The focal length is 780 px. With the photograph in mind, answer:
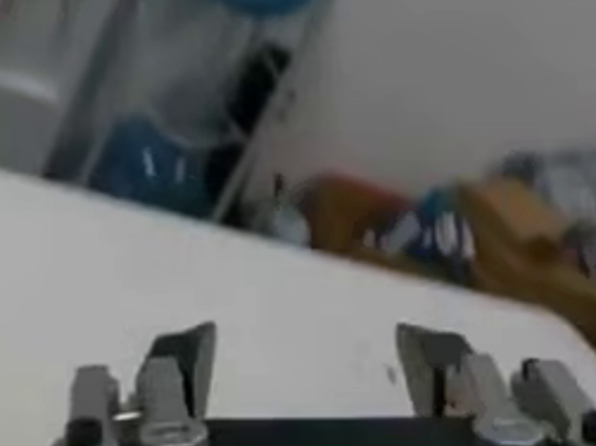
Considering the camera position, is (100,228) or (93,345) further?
(100,228)

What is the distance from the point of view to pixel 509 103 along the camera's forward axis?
2.400m

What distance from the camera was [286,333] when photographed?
581 millimetres

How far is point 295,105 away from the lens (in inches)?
85.61

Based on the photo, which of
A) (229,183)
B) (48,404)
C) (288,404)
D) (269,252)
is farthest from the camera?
(229,183)

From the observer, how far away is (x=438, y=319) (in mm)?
724

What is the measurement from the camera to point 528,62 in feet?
7.684

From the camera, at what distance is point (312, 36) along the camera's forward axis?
1667mm

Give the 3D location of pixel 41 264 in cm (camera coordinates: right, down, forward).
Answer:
(-16.5, 2.6, 50.0)

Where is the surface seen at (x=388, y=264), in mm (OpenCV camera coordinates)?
(253, 113, 2233)

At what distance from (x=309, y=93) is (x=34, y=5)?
2.956 feet

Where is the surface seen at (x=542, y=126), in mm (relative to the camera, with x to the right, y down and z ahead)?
(778, -309, 2493)

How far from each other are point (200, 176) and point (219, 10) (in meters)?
0.433

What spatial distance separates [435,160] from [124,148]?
3.453 feet

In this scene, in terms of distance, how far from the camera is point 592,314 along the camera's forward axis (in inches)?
92.17

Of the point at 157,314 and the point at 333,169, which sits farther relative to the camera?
the point at 333,169

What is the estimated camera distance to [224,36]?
1.979 m

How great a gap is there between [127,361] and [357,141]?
6.199ft

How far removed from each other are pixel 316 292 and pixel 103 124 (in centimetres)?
127.7

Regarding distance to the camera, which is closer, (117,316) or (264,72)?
(117,316)

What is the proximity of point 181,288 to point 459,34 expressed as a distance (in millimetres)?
1837

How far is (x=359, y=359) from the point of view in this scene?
602 mm

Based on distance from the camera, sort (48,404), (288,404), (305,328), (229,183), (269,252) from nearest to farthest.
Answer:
(48,404), (288,404), (305,328), (269,252), (229,183)
